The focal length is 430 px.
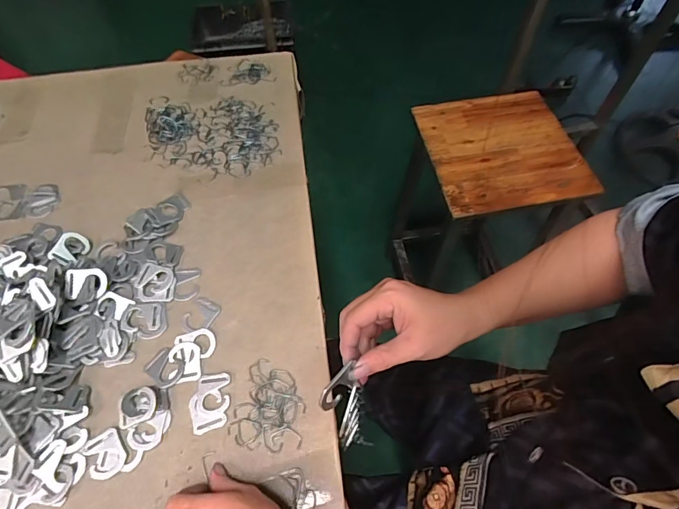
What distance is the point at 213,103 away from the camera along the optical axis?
0.70 m

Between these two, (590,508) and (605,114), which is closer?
(590,508)

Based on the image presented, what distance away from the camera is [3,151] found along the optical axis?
26.04 inches

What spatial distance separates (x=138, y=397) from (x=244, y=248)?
0.692 feet

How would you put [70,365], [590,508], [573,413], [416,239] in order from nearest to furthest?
[590,508] < [573,413] < [70,365] < [416,239]

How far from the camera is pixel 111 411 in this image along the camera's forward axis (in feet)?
1.47

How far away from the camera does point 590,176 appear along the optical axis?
85.0 centimetres

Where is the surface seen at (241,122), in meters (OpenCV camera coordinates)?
(-0.154, -0.208, 0.673)

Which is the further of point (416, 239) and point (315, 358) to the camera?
point (416, 239)

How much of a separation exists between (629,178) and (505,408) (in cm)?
189.9

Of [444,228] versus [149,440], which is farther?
[444,228]

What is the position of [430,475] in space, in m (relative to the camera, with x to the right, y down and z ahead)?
(0.100, 0.243, 0.469)

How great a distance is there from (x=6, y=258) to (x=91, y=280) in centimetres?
11.4

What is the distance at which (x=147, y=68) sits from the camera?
29.34 inches

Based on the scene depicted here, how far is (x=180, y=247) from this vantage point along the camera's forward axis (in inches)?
21.88

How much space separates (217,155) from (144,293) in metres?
0.24

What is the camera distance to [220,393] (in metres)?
0.46

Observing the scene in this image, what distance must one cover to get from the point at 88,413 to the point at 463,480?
15.19 inches

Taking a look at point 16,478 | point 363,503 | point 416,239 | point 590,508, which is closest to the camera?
point 590,508

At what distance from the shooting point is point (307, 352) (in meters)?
0.48

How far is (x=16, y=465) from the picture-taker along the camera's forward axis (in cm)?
40.8

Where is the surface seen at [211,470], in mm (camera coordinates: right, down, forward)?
(-126, 212, 417)

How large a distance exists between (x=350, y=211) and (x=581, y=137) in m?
0.83
